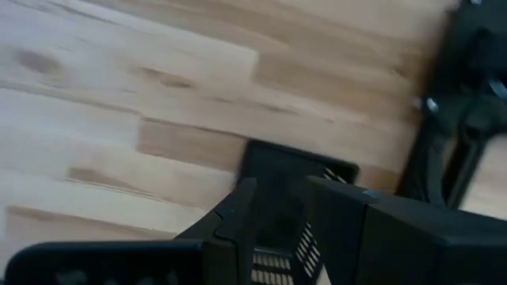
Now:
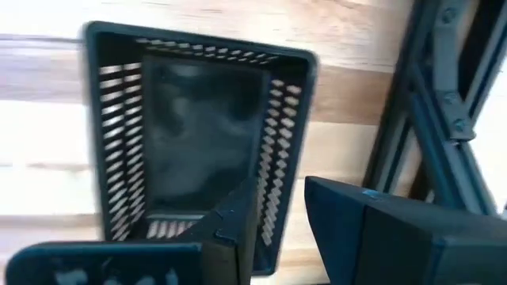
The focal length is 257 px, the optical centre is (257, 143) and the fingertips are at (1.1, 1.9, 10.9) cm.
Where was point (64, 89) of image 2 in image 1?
[216, 160]
